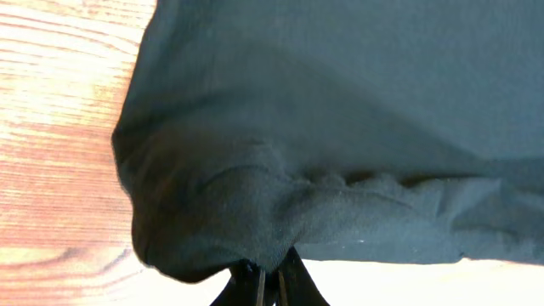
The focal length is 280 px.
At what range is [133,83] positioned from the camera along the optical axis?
191 mm

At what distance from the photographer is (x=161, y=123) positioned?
19.4 centimetres

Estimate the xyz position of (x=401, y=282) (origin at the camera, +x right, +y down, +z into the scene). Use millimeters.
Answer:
(130, 129, 275)

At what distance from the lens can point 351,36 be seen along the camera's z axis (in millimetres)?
205

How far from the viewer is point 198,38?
0.190 meters

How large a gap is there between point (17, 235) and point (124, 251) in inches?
2.77

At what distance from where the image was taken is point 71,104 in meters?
0.187

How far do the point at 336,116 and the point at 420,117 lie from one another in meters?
0.074

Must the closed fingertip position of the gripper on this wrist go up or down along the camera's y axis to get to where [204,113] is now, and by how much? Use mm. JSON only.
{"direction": "up", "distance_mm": 62}

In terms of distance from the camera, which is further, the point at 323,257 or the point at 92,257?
the point at 323,257

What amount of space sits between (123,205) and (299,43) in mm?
177

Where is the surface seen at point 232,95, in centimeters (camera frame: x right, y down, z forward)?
(-2.9, -4.2, 19.8)

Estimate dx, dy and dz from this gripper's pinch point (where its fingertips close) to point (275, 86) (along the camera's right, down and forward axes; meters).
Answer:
(0.003, -0.083, 0.108)

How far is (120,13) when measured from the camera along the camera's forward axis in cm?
18.4

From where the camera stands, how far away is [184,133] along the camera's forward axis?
191 mm

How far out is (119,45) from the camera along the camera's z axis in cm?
18.7

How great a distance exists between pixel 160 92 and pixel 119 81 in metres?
0.029

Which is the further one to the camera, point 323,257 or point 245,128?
point 323,257

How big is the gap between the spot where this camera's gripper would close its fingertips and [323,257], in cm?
16.7

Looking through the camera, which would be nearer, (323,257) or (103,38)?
(103,38)

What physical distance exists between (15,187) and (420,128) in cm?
30.6

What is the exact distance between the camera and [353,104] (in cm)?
21.6

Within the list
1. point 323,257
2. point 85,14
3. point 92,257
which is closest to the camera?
point 85,14

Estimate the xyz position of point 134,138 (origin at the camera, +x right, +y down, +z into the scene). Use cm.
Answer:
(-9.7, -1.1, 19.4)

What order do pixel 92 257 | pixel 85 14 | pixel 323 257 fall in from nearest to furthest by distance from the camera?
pixel 85 14
pixel 92 257
pixel 323 257

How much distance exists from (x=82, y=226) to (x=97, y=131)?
72mm

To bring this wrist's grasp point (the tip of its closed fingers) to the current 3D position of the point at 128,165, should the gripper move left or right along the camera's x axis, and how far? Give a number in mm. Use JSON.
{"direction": "left", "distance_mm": 100}
